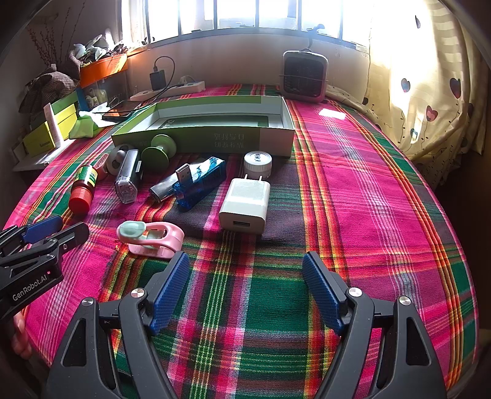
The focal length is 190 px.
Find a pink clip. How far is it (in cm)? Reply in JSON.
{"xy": [153, 238], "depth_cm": 11.4}
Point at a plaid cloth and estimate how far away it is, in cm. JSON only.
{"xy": [353, 190], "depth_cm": 17.1}
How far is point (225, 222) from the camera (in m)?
0.13
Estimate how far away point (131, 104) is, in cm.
41.6
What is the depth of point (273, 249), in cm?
12.9
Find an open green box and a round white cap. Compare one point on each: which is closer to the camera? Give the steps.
Open green box: at (215, 135), depth ≈ 19.7 cm
Round white cap: at (258, 161), depth ≈ 17.2 cm
Comparison: 17.2 < 19.7
Closer: round white cap
